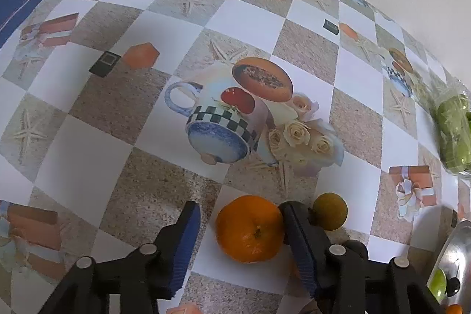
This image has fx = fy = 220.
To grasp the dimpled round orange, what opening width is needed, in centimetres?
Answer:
3.7 centimeters
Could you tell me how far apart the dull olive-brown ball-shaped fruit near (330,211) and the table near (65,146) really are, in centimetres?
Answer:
19.2 centimeters
